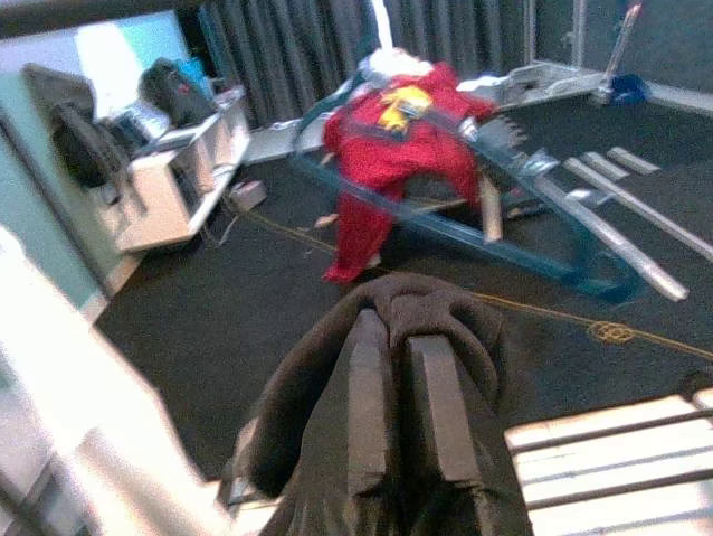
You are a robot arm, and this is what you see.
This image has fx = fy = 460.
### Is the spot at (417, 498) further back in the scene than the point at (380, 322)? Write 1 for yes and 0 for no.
0

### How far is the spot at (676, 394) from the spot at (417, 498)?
113.3cm.

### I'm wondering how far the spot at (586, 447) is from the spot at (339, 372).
99.1cm.

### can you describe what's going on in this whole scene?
it's a blurry view of a cluttered room with a dark floor and grey curtains at the back. a big red cloth is draped over something in the middle, with a blue frame-like shape in front of it. there are bags on a shelf to the left and some long pale strips lying on the floor to the right.

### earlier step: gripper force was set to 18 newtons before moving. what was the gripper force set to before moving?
it was set to 18 newtons.

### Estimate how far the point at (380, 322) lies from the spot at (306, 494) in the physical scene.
3.7cm.

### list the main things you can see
red cloth, blue frame, curtains, shelf, bags, cord, long pale strips, gripper

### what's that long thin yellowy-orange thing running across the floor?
it looks like a cord or cable with a small coil in it.

